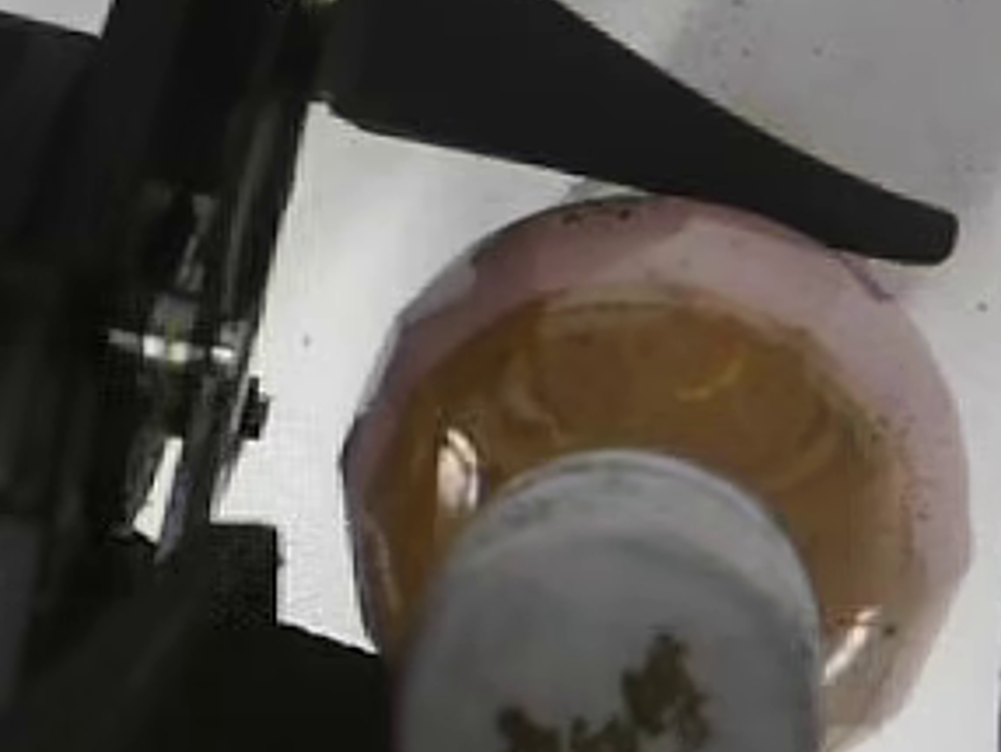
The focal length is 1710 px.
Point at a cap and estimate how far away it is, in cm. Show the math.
Pixel: (607, 725)
Edges: (400, 694), (817, 694)
Size in pixels = 817 - 400 = 417 px
Actual size ≈ 2.7 cm
Distance = focal length · actual size / size in pixels = 1710 · 2.7 / 417 = 11.1 cm
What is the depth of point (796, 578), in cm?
11.8
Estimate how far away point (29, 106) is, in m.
0.153
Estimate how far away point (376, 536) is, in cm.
15.9
